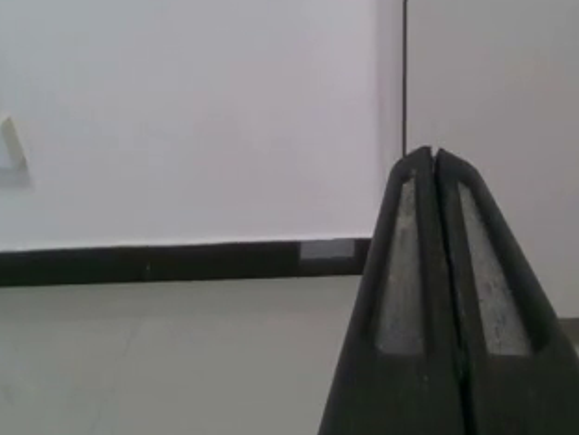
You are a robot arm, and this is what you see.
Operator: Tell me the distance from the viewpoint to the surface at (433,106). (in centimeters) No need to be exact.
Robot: I'd say 55 cm.
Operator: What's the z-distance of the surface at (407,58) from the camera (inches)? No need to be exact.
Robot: It's roughly 21 in from the lens.
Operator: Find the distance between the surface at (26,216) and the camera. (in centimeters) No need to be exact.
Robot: It's 96 cm away.
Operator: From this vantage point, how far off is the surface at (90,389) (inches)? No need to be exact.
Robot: It's roughly 34 in from the lens.
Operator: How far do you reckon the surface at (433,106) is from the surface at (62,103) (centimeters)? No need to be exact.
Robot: My estimate is 54 cm.
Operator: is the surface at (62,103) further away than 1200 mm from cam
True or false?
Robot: False
